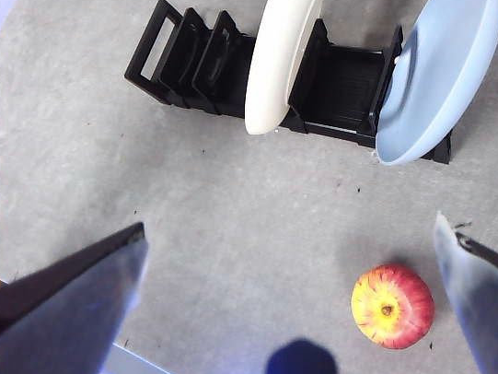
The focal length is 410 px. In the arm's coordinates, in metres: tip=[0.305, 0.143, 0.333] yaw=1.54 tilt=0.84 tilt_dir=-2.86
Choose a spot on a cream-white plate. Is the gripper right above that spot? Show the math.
Cream-white plate: at (283, 37)
Where the gripper would land: (396, 306)
Gap right in the picture ≈ -0.055 m
Gap up in the picture ≈ 0.196 m
Picture right, in the arm's axes = (cos(yaw), sin(yaw)) = (cos(1.54), sin(1.54)) = (0.031, 1.000)
Picture up, in the arm's axes = (-sin(yaw), cos(yaw)) = (-1.000, 0.031)
Move = gap right · picture right + gap up · picture up = -0.055 · (0.031, 1.000) + 0.196 · (-1.000, 0.031) = (-0.198, -0.049) m
Goal = tip + move = (0.305, 0.143) + (-0.198, -0.049) = (0.107, 0.094) m
Distance to move = √((-0.198)² + (-0.049)²) = 0.204 m
Lined up (within 0.02 m)? 0.204 ≥ 0.02, so no
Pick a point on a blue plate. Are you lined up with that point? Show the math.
Blue plate: at (445, 55)
Where the gripper would land: (396, 306)
Gap right in the picture ≈ 0.073 m
Gap up in the picture ≈ 0.217 m
Picture right, in the arm's axes = (cos(yaw), sin(yaw)) = (cos(1.54), sin(1.54)) = (0.031, 1.000)
Picture up, in the arm's axes = (-sin(yaw), cos(yaw)) = (-1.000, 0.031)
Move = gap right · picture right + gap up · picture up = 0.073 · (0.031, 1.000) + 0.217 · (-1.000, 0.031) = (-0.215, 0.080) m
Goal = tip + move = (0.305, 0.143) + (-0.215, 0.080) = (0.090, 0.223) m
Distance to move = √((-0.215)² + 0.080²) = 0.229 m
Lined up (within 0.02 m)? 0.229 ≥ 0.02, so no
